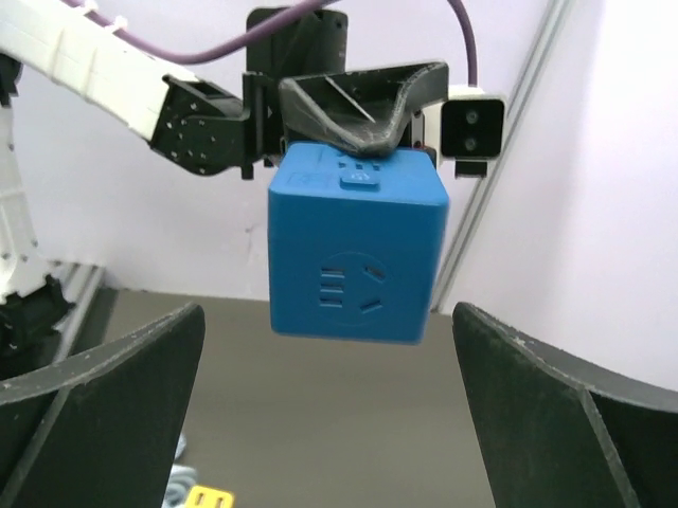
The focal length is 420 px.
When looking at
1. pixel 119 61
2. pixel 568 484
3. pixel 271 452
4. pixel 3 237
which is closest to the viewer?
pixel 568 484

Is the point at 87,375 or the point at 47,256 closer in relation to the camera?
the point at 87,375

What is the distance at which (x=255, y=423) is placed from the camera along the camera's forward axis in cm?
55.3

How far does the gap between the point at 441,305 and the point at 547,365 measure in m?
0.951

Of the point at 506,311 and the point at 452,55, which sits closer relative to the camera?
the point at 452,55

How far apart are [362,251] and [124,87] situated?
0.908 ft

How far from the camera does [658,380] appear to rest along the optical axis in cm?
54.5

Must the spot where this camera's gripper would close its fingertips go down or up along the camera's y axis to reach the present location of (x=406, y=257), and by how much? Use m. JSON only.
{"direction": "up", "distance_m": 0.020}

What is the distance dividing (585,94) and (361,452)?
2.237ft

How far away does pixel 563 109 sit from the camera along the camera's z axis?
74.1 centimetres

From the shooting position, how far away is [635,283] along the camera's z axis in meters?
0.588

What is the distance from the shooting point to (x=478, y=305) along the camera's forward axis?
2.928ft

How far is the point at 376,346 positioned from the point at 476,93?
1.912 feet

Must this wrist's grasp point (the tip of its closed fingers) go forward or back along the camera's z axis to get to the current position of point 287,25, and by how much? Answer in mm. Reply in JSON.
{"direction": "forward", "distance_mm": 131}

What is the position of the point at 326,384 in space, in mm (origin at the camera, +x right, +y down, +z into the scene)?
(-19, 201, 656)

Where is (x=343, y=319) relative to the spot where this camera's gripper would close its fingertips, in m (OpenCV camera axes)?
(0.005, 0.002, 0.001)

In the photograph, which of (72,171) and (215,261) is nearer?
(72,171)

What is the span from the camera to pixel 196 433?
516 millimetres

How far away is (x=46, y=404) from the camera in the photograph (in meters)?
0.069

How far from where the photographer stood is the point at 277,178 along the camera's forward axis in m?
0.142

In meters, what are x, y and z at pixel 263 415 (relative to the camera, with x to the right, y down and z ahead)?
(-0.104, 0.217, 0.569)

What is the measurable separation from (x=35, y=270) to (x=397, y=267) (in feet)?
1.507

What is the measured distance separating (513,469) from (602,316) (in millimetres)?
639

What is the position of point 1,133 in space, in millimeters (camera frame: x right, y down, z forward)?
(-313, -115, 380)

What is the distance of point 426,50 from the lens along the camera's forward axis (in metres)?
0.750

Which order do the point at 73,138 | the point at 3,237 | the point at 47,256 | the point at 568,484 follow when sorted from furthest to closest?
1. the point at 47,256
2. the point at 73,138
3. the point at 3,237
4. the point at 568,484

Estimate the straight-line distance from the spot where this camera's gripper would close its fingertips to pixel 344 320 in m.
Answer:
0.006
